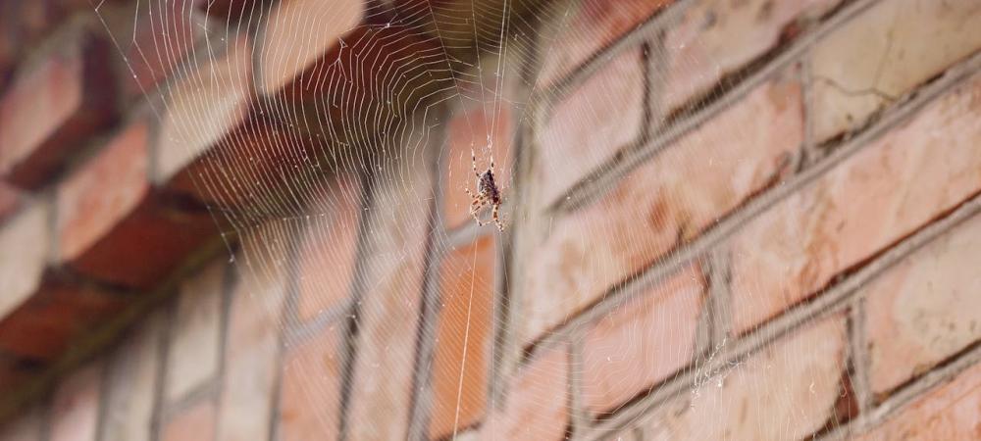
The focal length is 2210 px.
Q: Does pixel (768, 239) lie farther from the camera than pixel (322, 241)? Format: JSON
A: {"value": false}
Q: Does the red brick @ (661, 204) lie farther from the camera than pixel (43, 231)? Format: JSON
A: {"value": false}
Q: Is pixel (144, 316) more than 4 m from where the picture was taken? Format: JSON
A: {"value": false}
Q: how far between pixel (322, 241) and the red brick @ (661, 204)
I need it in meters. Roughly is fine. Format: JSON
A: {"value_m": 0.4}
